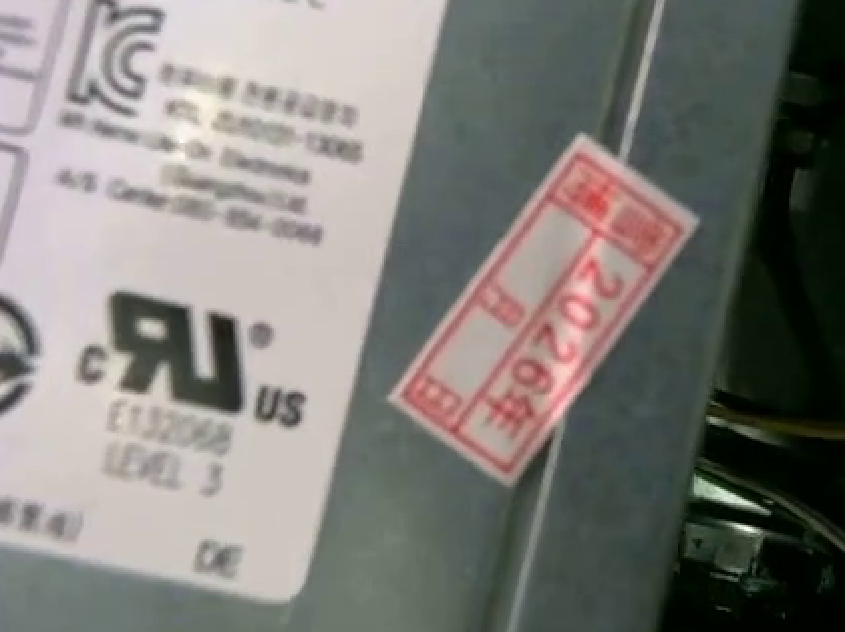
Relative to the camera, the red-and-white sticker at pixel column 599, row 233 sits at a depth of 3.6 centimetres.
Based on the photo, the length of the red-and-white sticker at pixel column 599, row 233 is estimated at 1.5 centimetres.
